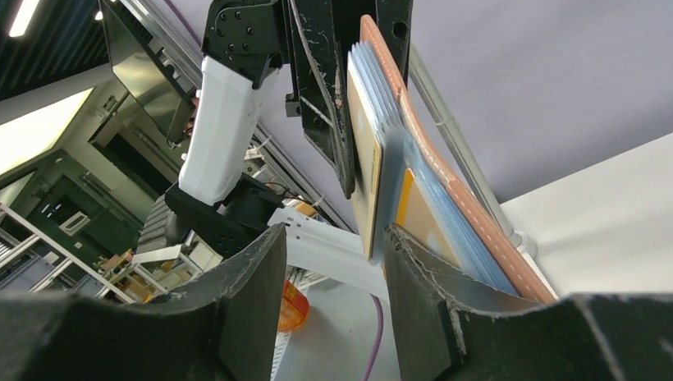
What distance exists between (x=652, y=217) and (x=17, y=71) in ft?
14.071

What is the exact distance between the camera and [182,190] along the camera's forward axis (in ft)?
1.353

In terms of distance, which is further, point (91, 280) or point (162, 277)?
point (162, 277)

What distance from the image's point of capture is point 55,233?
13.562ft

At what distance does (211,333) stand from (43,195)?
5.312m

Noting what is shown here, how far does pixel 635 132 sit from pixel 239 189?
0.625m

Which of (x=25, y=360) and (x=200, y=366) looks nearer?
(x=25, y=360)

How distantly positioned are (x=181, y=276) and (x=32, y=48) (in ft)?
8.858

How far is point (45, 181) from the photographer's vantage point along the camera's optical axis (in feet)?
13.618

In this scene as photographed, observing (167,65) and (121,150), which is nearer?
(167,65)

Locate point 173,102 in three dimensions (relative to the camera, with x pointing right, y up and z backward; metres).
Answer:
(-0.275, 0.149, -0.597)

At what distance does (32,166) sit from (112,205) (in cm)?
92.0

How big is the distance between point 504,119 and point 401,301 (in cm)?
59.5

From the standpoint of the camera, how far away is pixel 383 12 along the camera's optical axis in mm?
174

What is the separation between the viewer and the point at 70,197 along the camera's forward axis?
4254 millimetres

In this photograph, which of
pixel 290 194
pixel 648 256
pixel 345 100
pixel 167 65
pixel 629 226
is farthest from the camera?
pixel 290 194

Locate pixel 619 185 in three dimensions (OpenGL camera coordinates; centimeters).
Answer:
(41.7, 0.7, -51.6)

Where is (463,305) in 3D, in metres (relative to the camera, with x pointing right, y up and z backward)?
(0.024, -0.022, -0.067)

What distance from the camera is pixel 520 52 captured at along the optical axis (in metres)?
0.549

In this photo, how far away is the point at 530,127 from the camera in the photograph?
1.994ft

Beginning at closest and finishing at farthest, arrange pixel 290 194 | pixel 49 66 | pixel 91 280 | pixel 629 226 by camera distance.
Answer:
1. pixel 629 226
2. pixel 290 194
3. pixel 91 280
4. pixel 49 66

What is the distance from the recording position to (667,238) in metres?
0.418

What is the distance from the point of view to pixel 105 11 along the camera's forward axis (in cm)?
53.6
